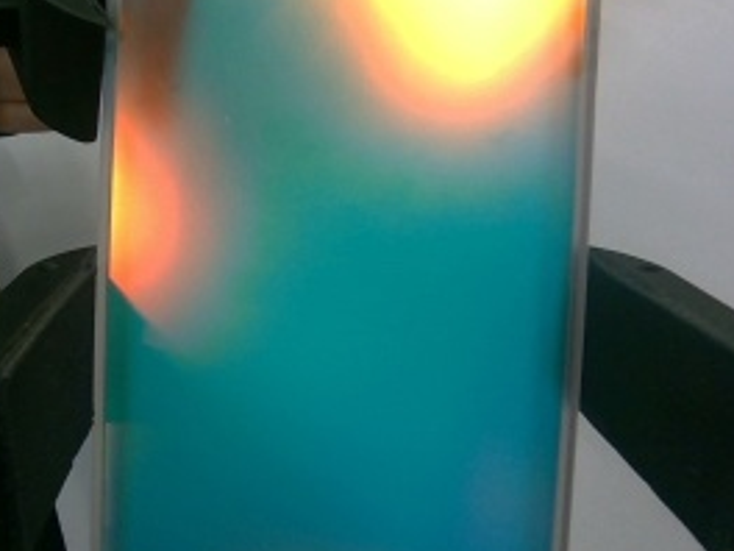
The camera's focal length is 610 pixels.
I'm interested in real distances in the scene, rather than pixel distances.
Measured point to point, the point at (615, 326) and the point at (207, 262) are 56 mm apart.
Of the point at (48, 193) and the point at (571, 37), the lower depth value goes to the point at (571, 37).
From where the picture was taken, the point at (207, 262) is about 81 mm away.
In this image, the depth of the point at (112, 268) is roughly 80 mm.
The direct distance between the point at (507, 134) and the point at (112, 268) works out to 59 mm.
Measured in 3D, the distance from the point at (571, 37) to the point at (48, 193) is 351 mm.
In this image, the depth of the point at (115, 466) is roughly 79 mm.
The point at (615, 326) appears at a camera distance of 87 mm.
